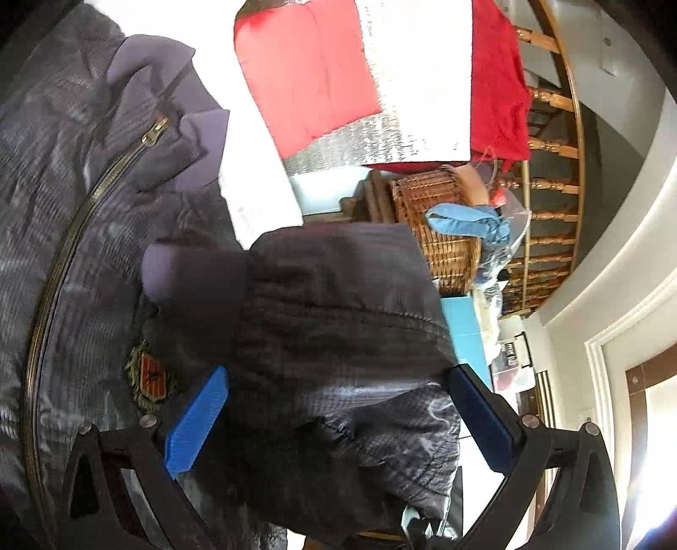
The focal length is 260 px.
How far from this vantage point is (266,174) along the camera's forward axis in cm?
42.7

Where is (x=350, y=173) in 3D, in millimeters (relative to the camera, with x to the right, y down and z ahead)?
(50, -446, 909)

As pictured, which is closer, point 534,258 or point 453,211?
point 453,211

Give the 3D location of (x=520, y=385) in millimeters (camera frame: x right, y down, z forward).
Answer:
(956, 492, 1049)

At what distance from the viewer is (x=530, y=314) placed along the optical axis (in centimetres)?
287.4

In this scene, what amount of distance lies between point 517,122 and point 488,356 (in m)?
0.863

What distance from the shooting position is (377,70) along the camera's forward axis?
21.91 inches

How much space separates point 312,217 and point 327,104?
1.914ft

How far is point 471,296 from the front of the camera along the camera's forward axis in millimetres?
733

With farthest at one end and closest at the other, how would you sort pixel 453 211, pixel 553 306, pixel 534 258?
pixel 553 306, pixel 534 258, pixel 453 211

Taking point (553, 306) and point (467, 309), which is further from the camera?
point (553, 306)

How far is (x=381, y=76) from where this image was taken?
1.889 feet

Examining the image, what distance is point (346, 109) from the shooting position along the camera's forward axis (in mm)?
586

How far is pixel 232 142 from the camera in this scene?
0.292 meters

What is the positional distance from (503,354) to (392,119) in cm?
120.7

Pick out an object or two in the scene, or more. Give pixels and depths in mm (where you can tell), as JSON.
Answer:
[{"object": "wooden railing", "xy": [563, 187]}, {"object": "chest crest", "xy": [148, 377], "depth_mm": 129}, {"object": "large dark navy quilted jacket", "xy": [85, 220]}, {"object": "silver foil mat", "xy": [406, 85], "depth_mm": 594}, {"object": "brass zipper", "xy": [152, 136], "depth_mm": 133}, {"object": "folded red garment", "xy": [309, 76], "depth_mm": 448}]

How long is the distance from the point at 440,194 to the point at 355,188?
1.233 feet

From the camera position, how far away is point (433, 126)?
0.709 m
